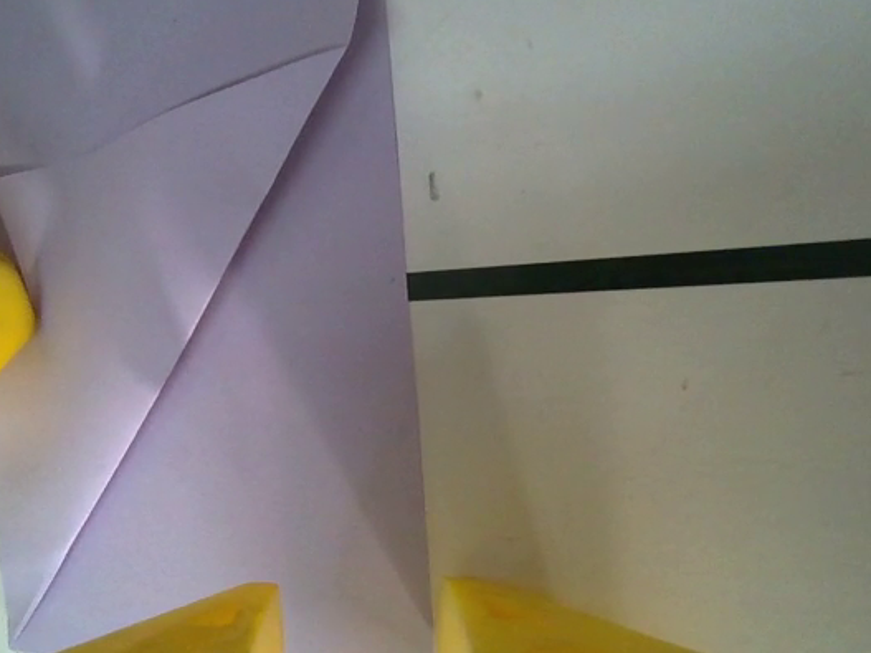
What's the along-axis gap between the gripper tips and the paper at column 204, row 430? Use a full sentence. -> The along-axis distance from the fingertips to the paper at column 204, row 430 works out to 0.028 m.
what correction lines the end effector up with the paper at column 204, row 430? horizontal and vertical
Use a full sentence. -> Relative to where the gripper currently aims, the paper at column 204, row 430 lies 0.026 m left and 0.014 m up.
